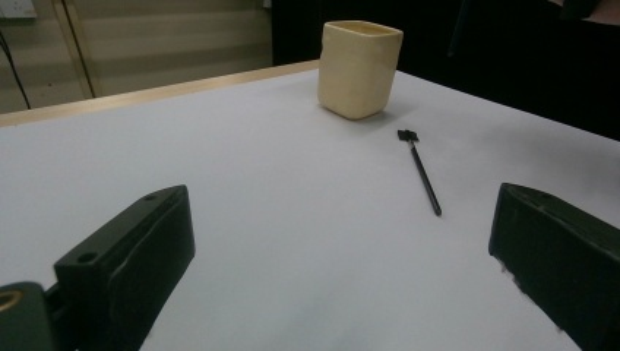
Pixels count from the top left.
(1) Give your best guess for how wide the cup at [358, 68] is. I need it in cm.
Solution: roughly 9.7 cm
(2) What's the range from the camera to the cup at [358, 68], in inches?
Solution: roughly 15.0 in
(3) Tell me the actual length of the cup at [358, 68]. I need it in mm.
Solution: roughly 138 mm
